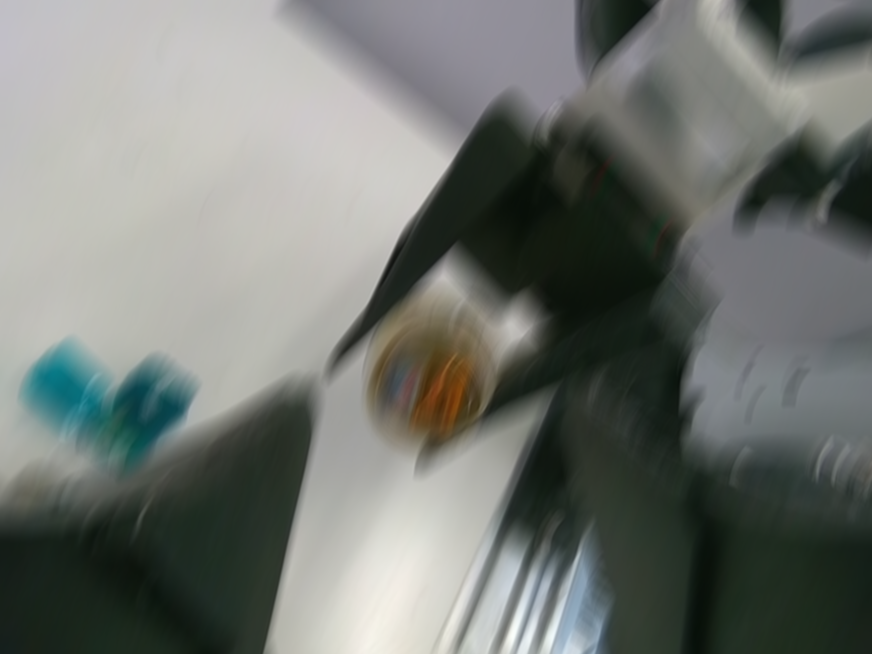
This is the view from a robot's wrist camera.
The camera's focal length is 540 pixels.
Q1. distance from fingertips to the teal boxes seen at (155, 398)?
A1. 10.3 inches

